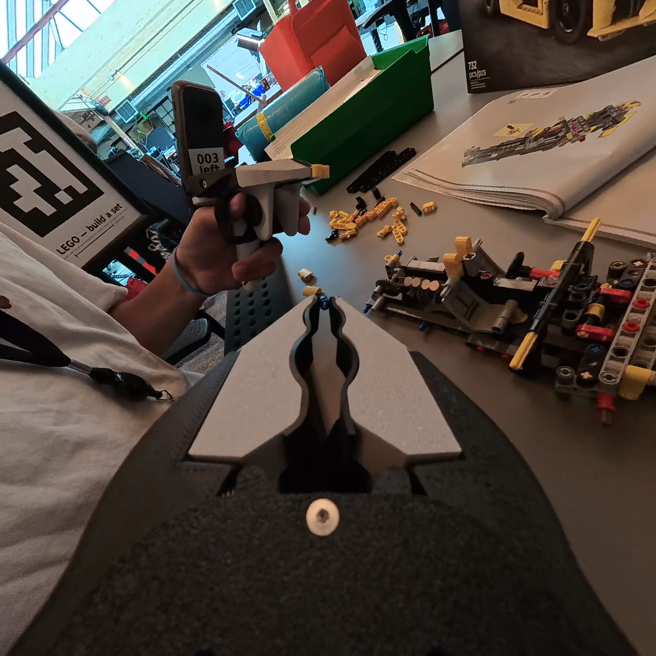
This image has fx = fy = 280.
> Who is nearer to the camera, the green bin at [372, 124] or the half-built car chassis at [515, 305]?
the half-built car chassis
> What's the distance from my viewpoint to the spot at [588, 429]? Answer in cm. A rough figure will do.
15 cm
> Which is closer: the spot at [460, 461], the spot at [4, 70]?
the spot at [460, 461]
